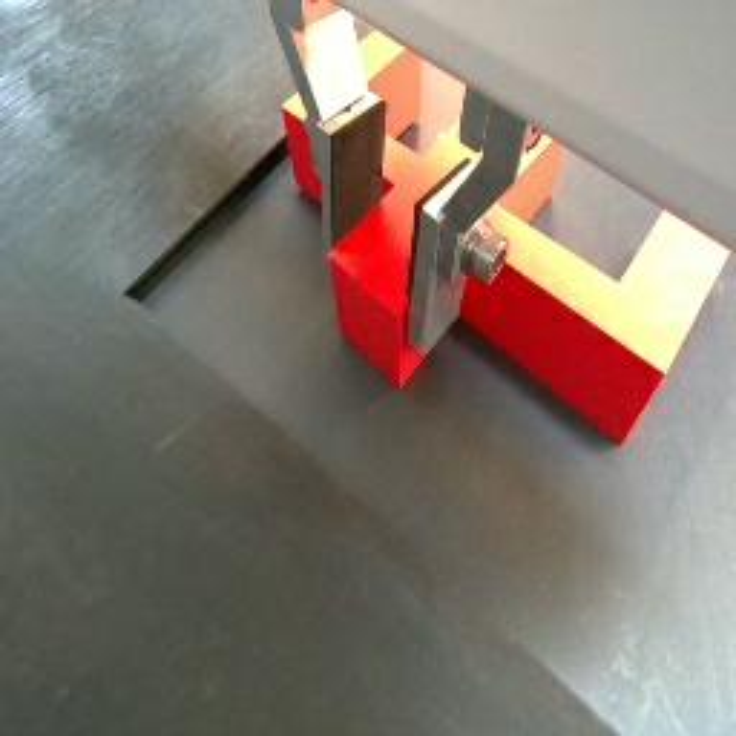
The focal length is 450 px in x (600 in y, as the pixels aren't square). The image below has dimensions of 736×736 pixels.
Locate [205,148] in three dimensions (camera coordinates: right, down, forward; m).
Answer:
(-0.067, -0.073, 0.196)

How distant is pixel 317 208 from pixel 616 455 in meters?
0.14

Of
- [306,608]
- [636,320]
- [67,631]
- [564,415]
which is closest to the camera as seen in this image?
[67,631]

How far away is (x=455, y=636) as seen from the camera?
0.325 feet

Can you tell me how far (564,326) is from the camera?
133mm

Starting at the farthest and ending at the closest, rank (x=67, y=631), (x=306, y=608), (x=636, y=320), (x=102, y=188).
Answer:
1. (x=102, y=188)
2. (x=636, y=320)
3. (x=306, y=608)
4. (x=67, y=631)

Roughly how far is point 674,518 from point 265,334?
13.9 centimetres

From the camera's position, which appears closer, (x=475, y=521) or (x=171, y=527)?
(x=171, y=527)

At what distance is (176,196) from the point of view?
0.19 metres

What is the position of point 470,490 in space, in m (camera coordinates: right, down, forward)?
(0.033, 0.027, 0.136)

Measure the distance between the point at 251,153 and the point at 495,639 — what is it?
178 mm

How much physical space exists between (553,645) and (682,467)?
0.195ft

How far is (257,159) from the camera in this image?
207mm

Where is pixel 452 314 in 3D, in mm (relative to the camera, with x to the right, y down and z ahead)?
(29, -13, 140)

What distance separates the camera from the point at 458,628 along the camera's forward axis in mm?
102

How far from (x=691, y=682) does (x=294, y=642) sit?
10.0 centimetres

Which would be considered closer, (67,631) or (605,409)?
(67,631)

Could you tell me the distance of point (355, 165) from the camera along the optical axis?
0.466ft

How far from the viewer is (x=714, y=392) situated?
14.4 centimetres

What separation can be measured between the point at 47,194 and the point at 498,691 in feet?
0.63

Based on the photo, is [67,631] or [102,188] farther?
[102,188]

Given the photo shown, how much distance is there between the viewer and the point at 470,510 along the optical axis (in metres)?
0.13

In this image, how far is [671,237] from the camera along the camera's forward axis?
0.452 feet
